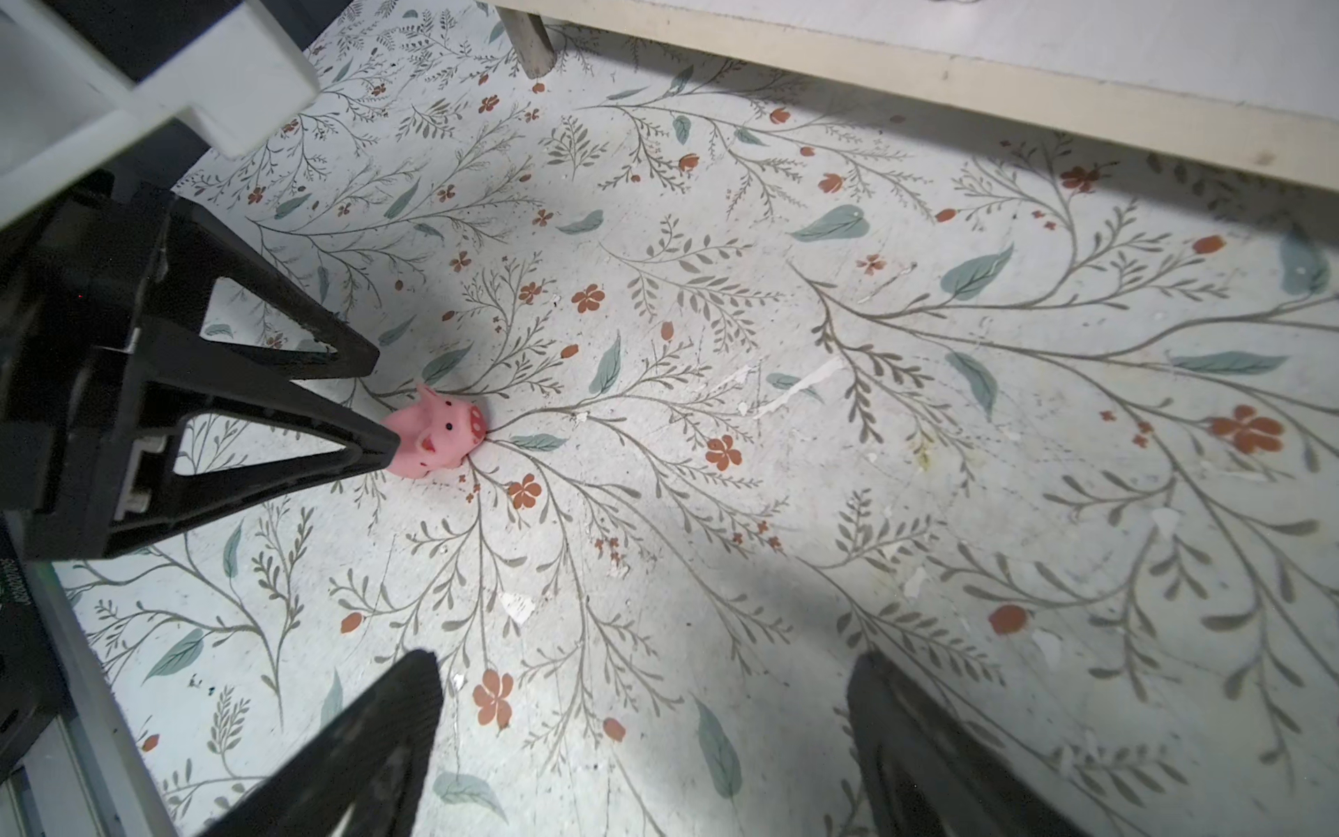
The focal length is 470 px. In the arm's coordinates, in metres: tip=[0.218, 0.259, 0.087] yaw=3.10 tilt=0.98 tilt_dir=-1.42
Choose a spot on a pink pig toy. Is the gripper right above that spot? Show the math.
Pink pig toy: pixel (439, 425)
Where the gripper would land: (700, 673)
Error right in the picture: about -0.106 m
Error up in the picture: about 0.090 m
Picture right, in the arm's axes = (cos(yaw), sin(yaw)) = (cos(3.10), sin(3.10)) = (-0.999, 0.042)
Picture up, in the arm's axes = (-sin(yaw), cos(yaw)) = (-0.042, -0.999)
Move = error right * picture right + error up * picture up = -0.106 * (-0.999, 0.042) + 0.090 * (-0.042, -0.999) = (0.102, -0.094) m
Goal = tip + move = (0.218, 0.259) + (0.102, -0.094) = (0.320, 0.165) m
Length of the move = sqrt(0.102^2 + (-0.094)^2) = 0.139 m
Lined up (within 0.02 m)? 0.139 >= 0.02, so no
